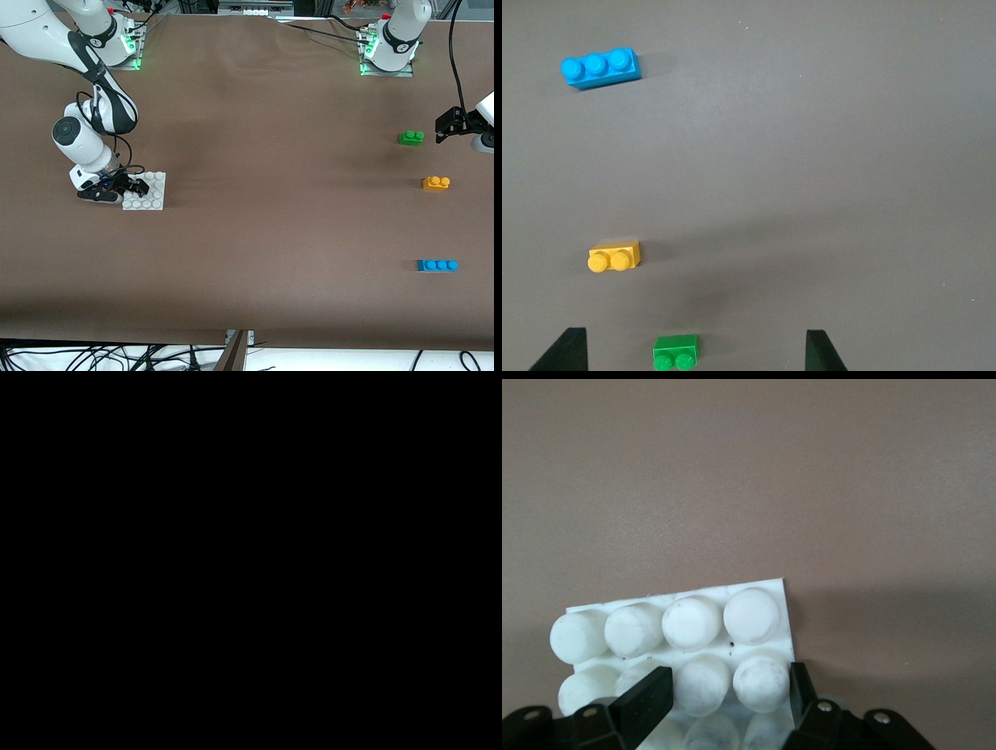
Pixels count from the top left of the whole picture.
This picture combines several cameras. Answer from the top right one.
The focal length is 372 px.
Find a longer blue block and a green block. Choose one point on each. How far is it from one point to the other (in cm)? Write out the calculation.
Longer blue block: pixel (602, 68), depth: about 47.9 cm
Green block: pixel (676, 354), depth: about 53.1 cm
Offset in the image plane: about 40.3 cm
Depth offset = 53.1 - 47.9 = 5.2 cm
Distance = sqrt(offset in the image plane^2 + depth offset^2) = sqrt(40.3^2 + 5.2^2) = 40.6 cm
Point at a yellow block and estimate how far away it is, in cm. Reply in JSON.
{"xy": [615, 257], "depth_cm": 50.6}
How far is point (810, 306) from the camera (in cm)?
56.7
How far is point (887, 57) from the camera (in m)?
0.524
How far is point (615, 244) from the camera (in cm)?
54.7
